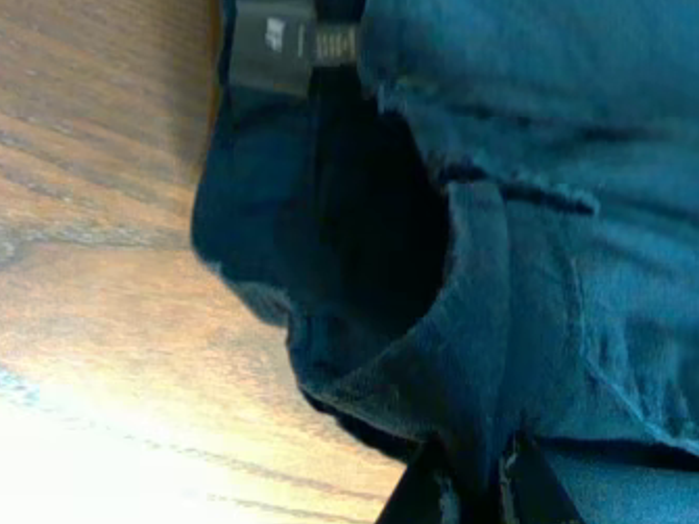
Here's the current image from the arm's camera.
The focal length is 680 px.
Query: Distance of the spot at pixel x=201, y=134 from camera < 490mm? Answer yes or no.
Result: Yes.
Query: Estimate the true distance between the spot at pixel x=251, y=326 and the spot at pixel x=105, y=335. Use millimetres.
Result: 47
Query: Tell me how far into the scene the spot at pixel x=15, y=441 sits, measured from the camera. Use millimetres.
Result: 232
